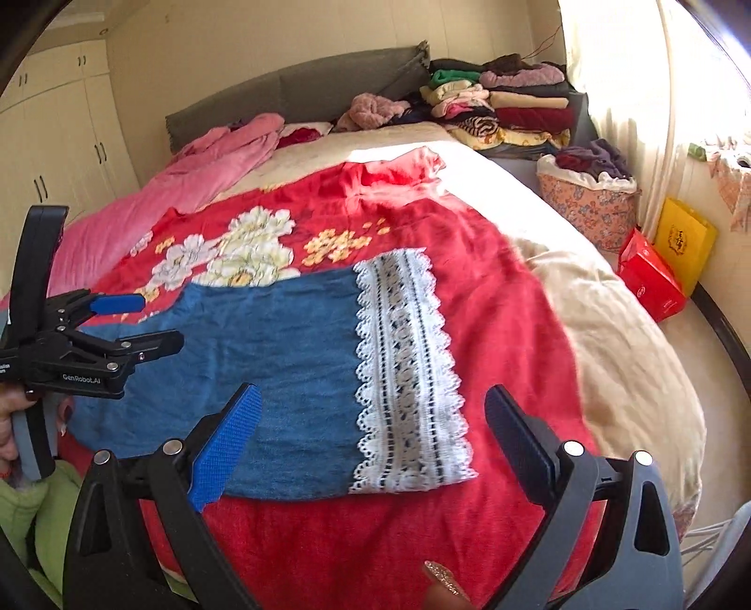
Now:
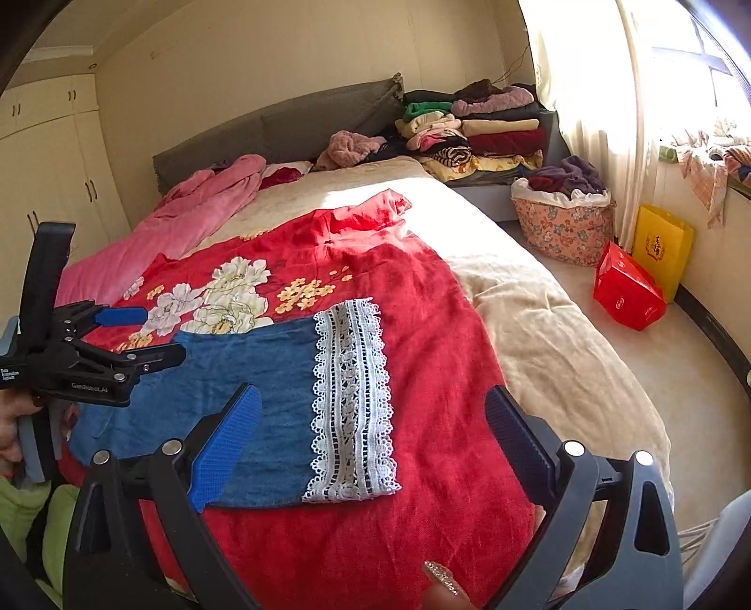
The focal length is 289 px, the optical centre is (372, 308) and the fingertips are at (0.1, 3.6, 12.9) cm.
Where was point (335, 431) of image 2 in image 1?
[387, 404]
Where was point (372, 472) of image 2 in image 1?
[444, 456]
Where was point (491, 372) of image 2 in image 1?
[558, 341]
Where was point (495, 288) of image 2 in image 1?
[547, 253]
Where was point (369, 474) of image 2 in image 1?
[440, 459]
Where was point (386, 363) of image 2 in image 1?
[443, 323]
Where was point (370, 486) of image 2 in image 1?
[441, 474]
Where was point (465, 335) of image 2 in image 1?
[526, 298]
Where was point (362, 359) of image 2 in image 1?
[417, 317]
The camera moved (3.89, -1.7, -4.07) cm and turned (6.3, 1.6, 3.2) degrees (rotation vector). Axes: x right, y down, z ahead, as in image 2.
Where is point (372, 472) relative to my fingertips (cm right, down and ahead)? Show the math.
Same point in image 1: (444, 456)
Lens distortion: too large to triangulate
Estimated depth ≈ 16.5 cm
Right of the camera ≈ 0.0 cm
Down from the camera ≈ 10.6 cm
Offset = (right, down, depth) - fingertips = (0.0, 10.6, 16.5) - (0.1, 3.6, 12.9) = (-0.1, 7.0, 3.6) cm
Would closing now pinch that exact spot? no
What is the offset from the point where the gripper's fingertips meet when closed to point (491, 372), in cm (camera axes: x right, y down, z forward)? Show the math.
Same point in image 1: (558, 341)
Lens distortion: too large to triangulate
Estimated depth ≈ 23.2 cm
Right of the camera ≈ 10.3 cm
Down from the camera ≈ 5.6 cm
Offset = (right, down, depth) - fingertips = (10.3, 5.6, 23.2) - (0.1, 3.6, 12.9) = (10.2, 2.0, 10.3) cm
Would closing now pinch that exact spot? no
